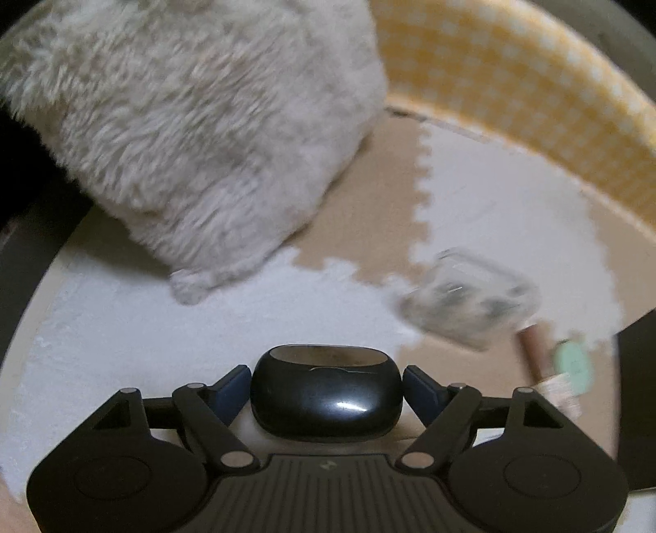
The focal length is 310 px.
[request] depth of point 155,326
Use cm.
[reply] Approximately 19.4 cm.
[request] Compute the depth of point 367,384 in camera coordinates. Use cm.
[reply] I'd say 12.8 cm.
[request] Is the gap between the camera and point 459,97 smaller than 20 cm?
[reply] No
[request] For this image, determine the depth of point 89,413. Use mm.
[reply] About 156 mm.
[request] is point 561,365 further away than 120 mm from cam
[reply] Yes
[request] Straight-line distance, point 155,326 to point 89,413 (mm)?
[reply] approx 85 mm
